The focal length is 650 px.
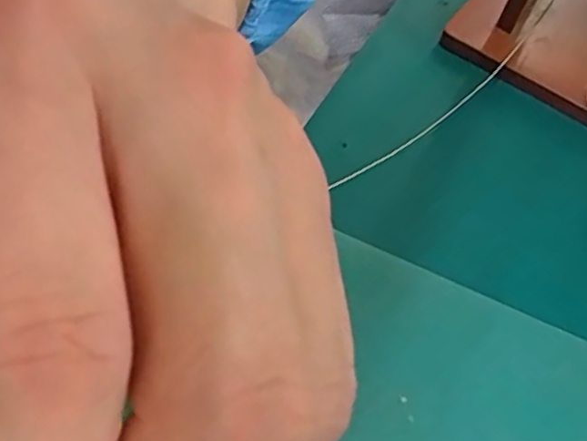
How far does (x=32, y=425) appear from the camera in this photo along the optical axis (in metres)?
0.060

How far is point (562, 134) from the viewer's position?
34.9cm

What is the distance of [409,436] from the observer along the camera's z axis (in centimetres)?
24.5

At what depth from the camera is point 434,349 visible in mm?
259

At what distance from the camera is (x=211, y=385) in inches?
2.61

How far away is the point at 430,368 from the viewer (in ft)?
0.837

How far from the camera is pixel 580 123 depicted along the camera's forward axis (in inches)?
13.72

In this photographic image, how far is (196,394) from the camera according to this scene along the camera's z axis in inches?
2.62

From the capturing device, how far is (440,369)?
25.5 cm
